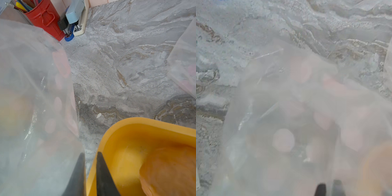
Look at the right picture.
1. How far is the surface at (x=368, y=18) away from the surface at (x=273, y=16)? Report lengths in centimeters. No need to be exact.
~18 cm
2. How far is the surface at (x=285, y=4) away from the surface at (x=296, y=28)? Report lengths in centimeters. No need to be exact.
~5 cm
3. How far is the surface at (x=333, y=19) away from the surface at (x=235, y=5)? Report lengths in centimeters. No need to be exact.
~17 cm
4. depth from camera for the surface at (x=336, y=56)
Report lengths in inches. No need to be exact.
That's 16 in.
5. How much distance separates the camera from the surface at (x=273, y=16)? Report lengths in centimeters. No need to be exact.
The depth is 41 cm.
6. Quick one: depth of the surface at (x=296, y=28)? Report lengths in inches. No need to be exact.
The depth is 16 in.
